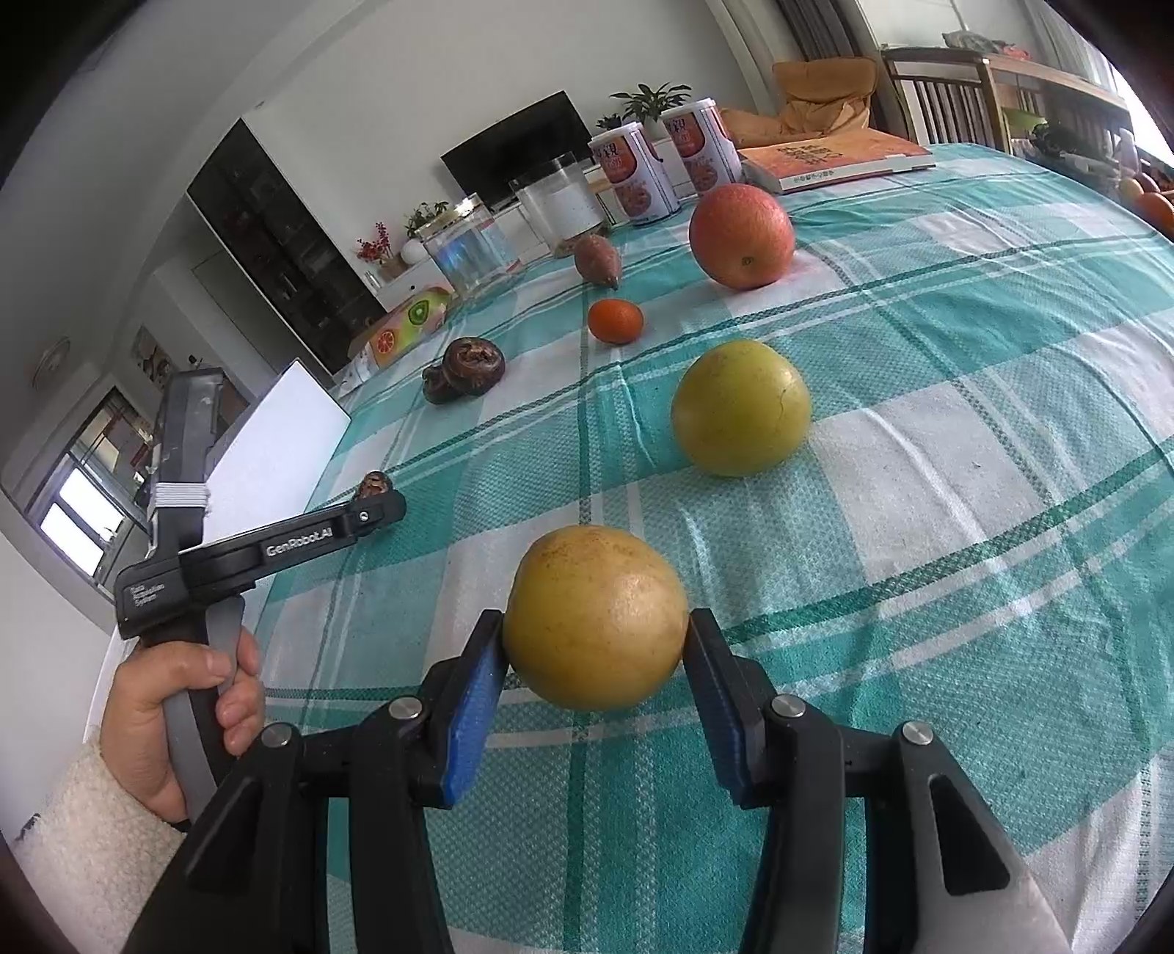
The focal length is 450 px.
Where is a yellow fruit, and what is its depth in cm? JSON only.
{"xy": [596, 610], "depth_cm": 9.5}
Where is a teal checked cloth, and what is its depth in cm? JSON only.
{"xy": [960, 558], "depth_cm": 10.6}
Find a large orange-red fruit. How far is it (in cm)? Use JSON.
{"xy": [739, 233], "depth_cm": 21.6}
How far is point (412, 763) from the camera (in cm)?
6.3
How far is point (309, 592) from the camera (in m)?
0.270
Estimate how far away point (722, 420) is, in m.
0.145
